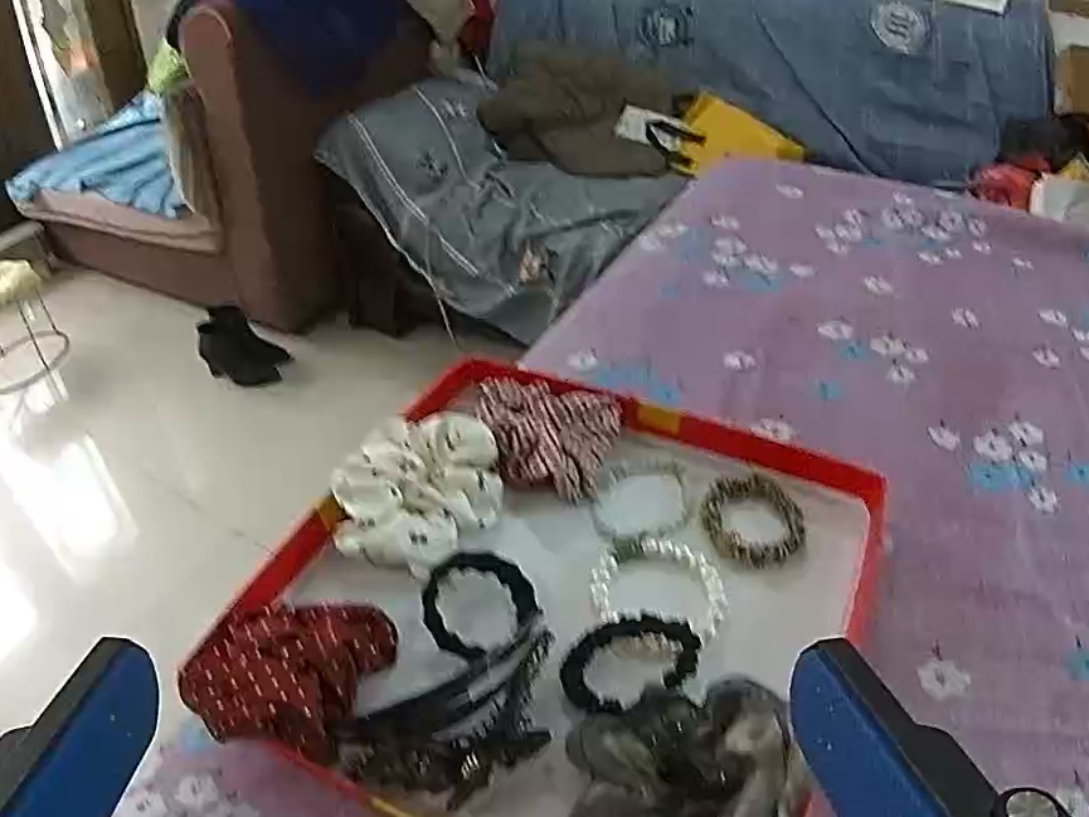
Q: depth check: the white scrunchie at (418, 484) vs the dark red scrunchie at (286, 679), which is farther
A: The white scrunchie.
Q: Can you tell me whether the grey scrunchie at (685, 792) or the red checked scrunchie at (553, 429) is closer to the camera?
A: The grey scrunchie.
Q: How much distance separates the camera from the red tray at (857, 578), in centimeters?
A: 35.3 centimeters.
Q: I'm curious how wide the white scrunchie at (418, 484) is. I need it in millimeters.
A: 83 millimeters.
